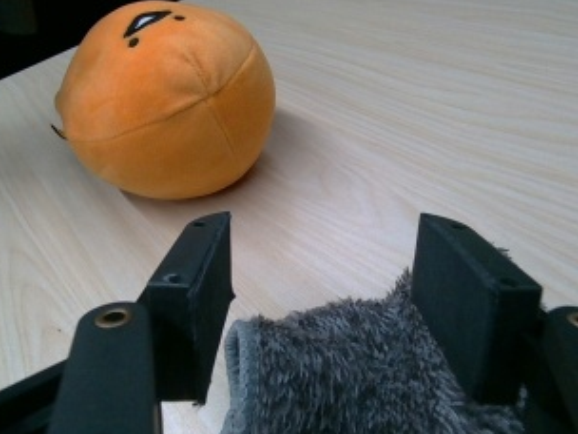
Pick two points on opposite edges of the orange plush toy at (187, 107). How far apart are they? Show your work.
Real size ≈ 11.7 cm
Edges: (71, 59), (266, 140)
Size in pixels = sqrt((266 - 71)^2 + (140 - 59)^2) = 211 px
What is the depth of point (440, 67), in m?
0.328
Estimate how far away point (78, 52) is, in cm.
22.9
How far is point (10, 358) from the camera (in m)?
0.207
